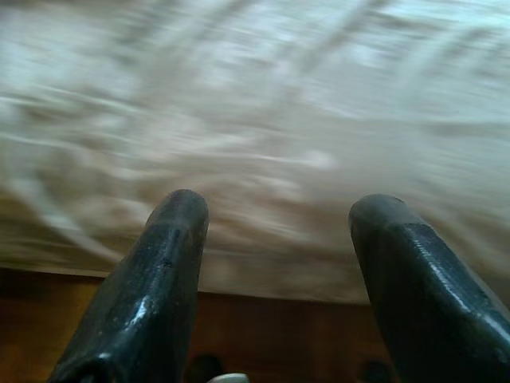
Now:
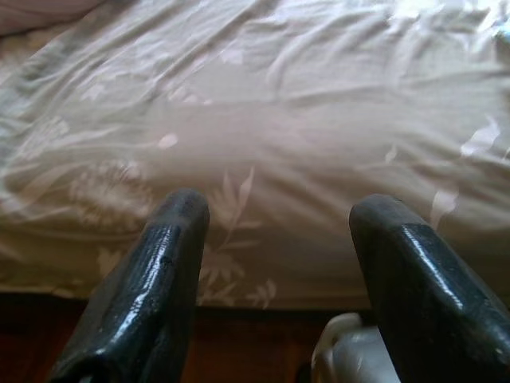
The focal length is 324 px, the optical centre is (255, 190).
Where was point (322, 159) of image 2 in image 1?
[461, 200]
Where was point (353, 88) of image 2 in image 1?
[483, 121]
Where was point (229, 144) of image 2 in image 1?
[377, 172]
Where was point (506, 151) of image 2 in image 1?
out of view
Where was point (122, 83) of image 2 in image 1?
[246, 69]
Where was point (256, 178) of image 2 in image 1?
hidden
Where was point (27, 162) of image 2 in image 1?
[157, 165]
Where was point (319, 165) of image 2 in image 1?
[459, 206]
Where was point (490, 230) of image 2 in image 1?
out of view
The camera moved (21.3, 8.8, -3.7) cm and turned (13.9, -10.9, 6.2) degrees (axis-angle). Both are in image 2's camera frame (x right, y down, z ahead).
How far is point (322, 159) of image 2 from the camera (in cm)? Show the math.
Match in image 1: (461, 200)
Lens distortion: small
With the camera's turn undone = (461, 200) rotated by (-13.9, 10.9, -6.2) degrees = (575, 258)
Disparity in x = 575 - 322 = 253 px
Pixels from centre = 575 - 255 = 320 px
Depth = (focal length · move right - pixels from centre · move ahead) / disparity = (324 · 21.3 - 320 · (-3.7)) / 253 = (6901.2 - (-1184)) / 253 = 8085.2 / 253 = 32.0 cm
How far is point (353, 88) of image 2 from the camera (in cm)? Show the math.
Match in image 1: (483, 121)
Lens distortion: small
With the camera's turn undone = (483, 121) rotated by (-13.9, 10.9, -6.2) degrees = (574, 165)
Disparity in x = 574 - 353 = 221 px
Pixels from centre = 574 - 255 = 319 px
Depth = (focal length · move right - pixels from centre · move ahead) / disparity = (324 · 21.3 - 319 · (-3.7)) / 221 = (6901.2 - (-1180.3)) / 221 = 8081.5 / 221 = 36.6 cm
